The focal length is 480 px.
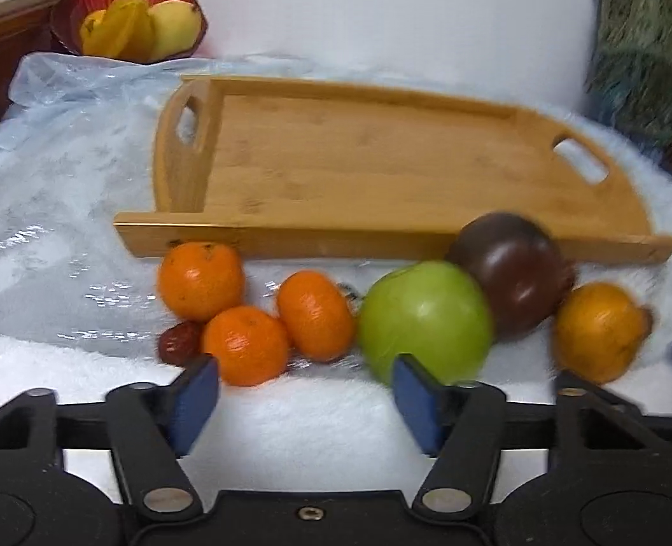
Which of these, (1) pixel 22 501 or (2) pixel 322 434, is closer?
(1) pixel 22 501

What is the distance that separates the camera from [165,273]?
199 millimetres

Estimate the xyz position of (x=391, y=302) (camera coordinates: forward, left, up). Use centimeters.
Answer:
(18.8, -2.2, -1.2)

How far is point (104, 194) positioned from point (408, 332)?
0.719 feet

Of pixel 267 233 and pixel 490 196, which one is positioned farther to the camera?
pixel 490 196

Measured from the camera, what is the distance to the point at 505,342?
0.23 meters

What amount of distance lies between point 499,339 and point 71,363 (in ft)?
0.65

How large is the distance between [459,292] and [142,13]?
0.49 m

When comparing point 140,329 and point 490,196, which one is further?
point 490,196

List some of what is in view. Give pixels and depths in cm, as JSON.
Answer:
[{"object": "small red jujube", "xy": [179, 342], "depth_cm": 18.9}, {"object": "green apple", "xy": [426, 321], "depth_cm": 18.2}, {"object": "red bowl", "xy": [68, 14], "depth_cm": 49.0}, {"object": "bamboo tray", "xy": [364, 234], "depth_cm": 24.5}]

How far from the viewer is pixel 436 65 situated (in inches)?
30.26

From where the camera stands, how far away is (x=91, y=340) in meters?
0.19

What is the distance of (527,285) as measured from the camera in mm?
213

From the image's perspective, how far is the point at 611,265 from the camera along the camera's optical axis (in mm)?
299

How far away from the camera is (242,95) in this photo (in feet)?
1.40

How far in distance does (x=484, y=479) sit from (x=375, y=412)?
0.394ft

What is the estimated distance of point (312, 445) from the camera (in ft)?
0.56

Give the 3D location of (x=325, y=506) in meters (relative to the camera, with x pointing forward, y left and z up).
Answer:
(0.062, 0.001, -0.034)
